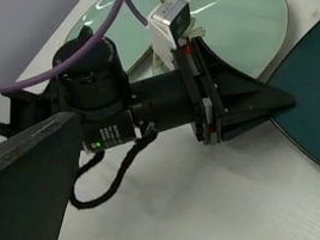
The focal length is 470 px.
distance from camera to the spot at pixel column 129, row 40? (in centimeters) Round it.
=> 71 cm.
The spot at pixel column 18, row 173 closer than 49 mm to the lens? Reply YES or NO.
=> NO.
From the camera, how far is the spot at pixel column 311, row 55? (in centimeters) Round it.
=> 49 cm.
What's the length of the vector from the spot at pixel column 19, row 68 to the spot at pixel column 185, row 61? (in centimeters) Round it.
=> 52 cm.
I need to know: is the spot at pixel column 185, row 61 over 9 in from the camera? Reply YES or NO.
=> YES.
